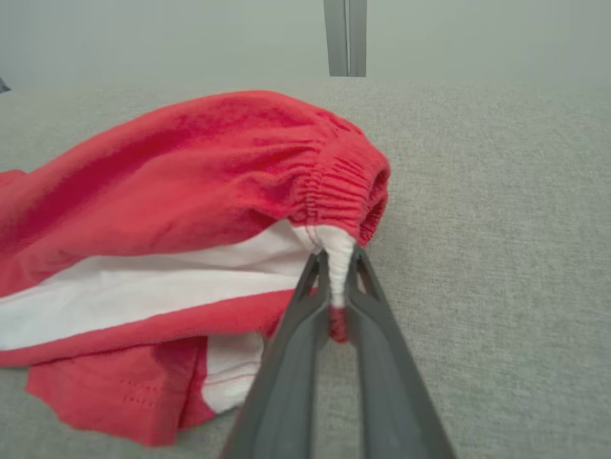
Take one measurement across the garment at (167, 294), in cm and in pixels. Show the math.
Physical size ≈ 13.2 cm
Endpoints: (103, 133), (215, 412)
Apparent size = √((215 - 103)² + (412 - 133)²) = 301 px
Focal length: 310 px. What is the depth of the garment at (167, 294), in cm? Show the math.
Distance from the camera = focal length · physical size / apparent size = 310 · 13.2 / 301 = 13.6 cm
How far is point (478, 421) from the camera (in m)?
0.119
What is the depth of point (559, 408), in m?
0.119
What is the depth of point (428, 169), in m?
0.211
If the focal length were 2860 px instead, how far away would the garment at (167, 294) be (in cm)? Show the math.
Distance from the camera = focal length · physical size / apparent size = 2860 · 13.2 / 301 = 125.4 cm
